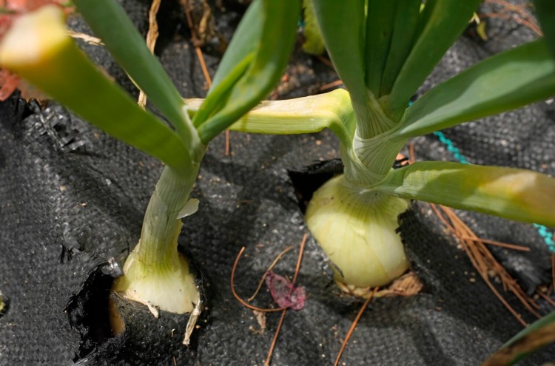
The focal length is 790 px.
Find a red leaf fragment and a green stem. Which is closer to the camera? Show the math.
Red leaf fragment: at (286, 292), depth: about 62.6 cm
Green stem: at (165, 217), depth: about 51.2 cm
Compare the depths: 51.2 < 62.6
Closer to the camera: green stem
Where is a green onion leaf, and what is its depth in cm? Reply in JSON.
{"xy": [294, 115], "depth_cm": 53.9}
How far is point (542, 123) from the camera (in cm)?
78.8
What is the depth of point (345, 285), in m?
0.638
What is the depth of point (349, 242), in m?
0.613
